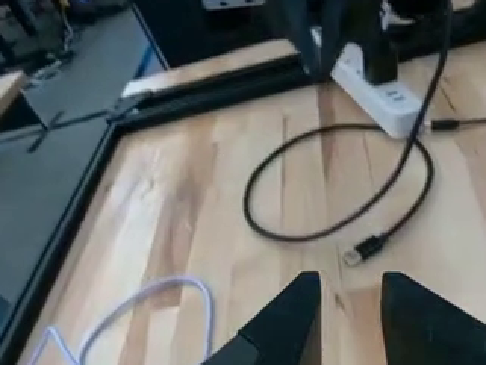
[request] Estimate how far from the lens the white power strip near (x=388, y=99) is.
[reply] 20.6 inches
[request] hand lined up w/ the white power strip near (x=388, y=99) to within 1 inch?
[reply] No
